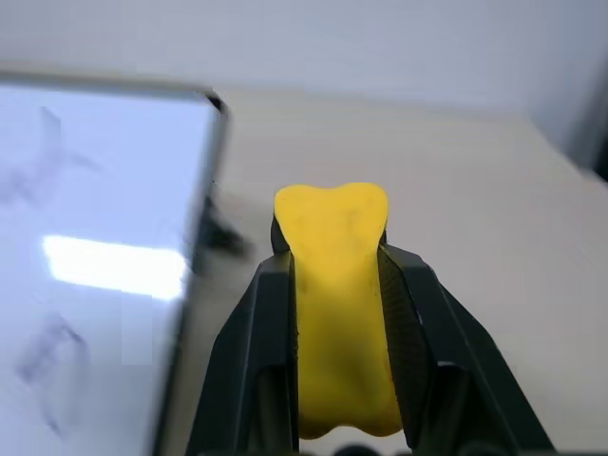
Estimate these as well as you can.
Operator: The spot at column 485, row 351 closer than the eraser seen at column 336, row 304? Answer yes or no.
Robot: Yes
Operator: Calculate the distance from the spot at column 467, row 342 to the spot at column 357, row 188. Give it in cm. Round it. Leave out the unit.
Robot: 6
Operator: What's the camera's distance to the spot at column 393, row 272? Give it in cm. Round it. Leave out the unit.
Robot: 8
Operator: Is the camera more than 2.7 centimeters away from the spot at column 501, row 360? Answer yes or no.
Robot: Yes
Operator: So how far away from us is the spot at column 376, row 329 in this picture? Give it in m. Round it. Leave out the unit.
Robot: 0.09
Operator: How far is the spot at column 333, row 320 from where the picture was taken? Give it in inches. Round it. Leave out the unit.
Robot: 4
